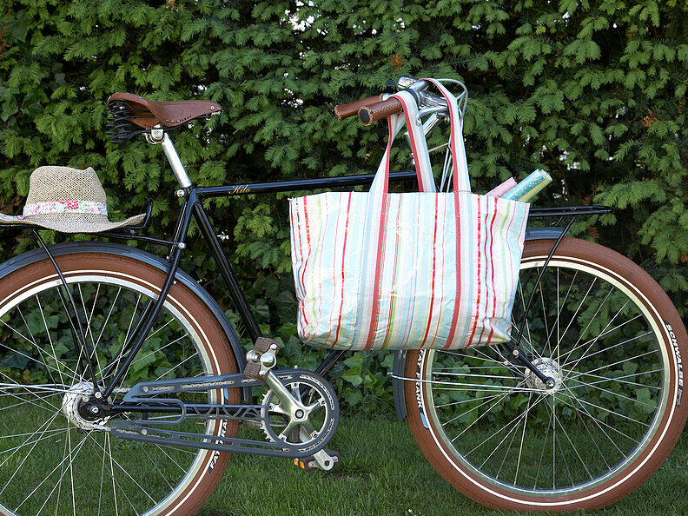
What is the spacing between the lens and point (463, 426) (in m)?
3.28

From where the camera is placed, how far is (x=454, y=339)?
2.00 metres

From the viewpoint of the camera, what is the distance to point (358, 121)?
312 centimetres

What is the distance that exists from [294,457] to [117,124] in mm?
1137

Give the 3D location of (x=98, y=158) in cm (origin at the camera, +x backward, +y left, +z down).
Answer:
(-331, 115, -47)

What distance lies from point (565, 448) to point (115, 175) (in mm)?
2314

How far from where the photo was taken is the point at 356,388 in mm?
3428

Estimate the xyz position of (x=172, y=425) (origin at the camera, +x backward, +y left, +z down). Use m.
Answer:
(-2.16, 0.53, 0.51)

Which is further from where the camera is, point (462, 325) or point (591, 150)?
point (591, 150)

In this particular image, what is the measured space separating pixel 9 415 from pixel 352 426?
1.58 metres

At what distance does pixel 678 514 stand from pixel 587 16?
1952 millimetres

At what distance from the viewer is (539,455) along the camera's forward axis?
2.95m

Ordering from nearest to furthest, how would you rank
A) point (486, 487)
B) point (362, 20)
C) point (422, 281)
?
point (422, 281), point (486, 487), point (362, 20)

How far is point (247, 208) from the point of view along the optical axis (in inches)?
132

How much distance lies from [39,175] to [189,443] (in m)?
0.89

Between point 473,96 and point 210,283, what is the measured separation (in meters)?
1.56

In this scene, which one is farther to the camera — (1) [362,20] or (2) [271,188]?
(1) [362,20]

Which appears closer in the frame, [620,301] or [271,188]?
[271,188]

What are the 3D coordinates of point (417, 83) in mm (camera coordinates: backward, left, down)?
(-2184, -218, -521)

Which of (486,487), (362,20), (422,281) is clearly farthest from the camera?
(362,20)

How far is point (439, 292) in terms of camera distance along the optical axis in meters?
1.94

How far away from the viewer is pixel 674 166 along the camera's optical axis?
10.3 feet

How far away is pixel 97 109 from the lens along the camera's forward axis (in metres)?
3.27
